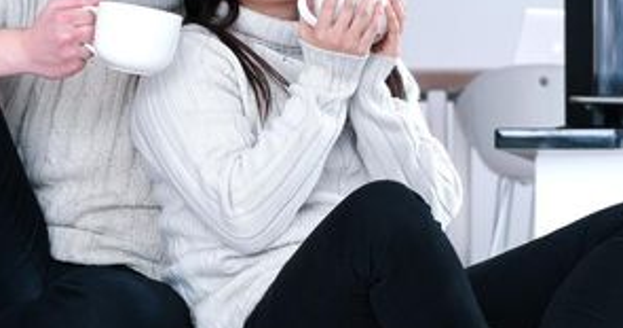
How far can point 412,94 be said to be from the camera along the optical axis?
2214mm

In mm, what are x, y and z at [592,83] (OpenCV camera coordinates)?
(533, -152, 4005)

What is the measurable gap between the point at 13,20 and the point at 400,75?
43 cm

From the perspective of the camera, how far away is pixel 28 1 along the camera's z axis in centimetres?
230

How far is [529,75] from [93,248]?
3.30 metres

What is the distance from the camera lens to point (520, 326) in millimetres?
2245

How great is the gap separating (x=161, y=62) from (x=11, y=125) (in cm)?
37

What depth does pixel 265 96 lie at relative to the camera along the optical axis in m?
2.14

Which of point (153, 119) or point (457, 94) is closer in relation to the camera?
point (153, 119)

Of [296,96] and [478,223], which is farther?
[478,223]

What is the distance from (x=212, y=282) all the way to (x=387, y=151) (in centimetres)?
22

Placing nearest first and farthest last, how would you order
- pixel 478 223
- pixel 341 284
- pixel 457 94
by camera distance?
pixel 341 284, pixel 457 94, pixel 478 223

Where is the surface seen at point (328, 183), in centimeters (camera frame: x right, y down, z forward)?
(2, 2, 217)

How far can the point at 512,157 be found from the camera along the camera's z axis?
5.66 m

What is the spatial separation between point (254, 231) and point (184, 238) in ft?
0.36

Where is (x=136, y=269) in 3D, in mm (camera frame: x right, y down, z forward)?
(-187, 113, 2249)

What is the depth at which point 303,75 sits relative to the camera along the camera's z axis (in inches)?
80.2

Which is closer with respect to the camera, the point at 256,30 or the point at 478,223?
the point at 256,30

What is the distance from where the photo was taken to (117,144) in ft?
7.42

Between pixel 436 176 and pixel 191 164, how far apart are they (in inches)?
10.9

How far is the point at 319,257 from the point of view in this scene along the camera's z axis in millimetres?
2000

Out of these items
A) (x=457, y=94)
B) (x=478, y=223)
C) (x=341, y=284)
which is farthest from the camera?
(x=478, y=223)

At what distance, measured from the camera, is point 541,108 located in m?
5.44
